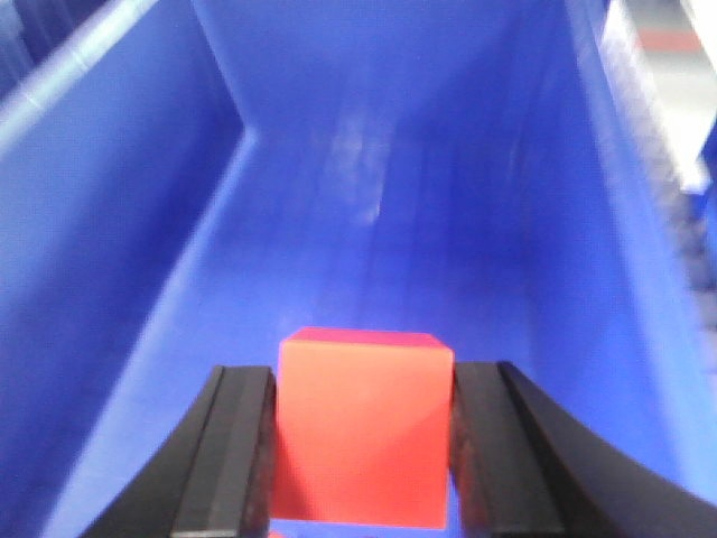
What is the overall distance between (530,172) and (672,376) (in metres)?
0.314

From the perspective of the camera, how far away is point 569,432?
0.084 metres

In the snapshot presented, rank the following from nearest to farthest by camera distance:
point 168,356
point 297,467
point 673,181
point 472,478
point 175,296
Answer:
point 472,478 → point 297,467 → point 168,356 → point 175,296 → point 673,181

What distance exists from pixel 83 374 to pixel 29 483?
0.244ft

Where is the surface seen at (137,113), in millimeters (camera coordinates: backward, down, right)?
(-433, -106, -171)

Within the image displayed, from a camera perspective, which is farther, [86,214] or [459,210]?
[459,210]

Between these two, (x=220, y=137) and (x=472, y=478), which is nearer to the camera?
(x=472, y=478)

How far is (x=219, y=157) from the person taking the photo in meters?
0.558

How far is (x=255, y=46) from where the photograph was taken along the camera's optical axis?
0.526 meters

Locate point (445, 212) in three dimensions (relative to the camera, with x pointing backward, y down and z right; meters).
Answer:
(-0.498, -0.035, 0.078)

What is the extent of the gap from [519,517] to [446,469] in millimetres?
39

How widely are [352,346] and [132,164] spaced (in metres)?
0.379

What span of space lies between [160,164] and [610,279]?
363 millimetres

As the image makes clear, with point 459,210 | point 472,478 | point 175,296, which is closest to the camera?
point 472,478

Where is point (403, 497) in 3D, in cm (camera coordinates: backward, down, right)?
(-11.2, 4.9, 0.9)

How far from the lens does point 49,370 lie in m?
0.360

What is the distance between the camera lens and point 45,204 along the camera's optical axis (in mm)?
344

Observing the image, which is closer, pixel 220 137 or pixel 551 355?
pixel 551 355

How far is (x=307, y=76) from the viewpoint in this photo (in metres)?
0.540

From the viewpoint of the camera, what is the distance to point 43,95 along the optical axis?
1.116ft

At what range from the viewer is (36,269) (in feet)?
1.118

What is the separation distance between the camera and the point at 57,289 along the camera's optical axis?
1.185 feet

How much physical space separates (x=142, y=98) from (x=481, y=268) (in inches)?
11.88
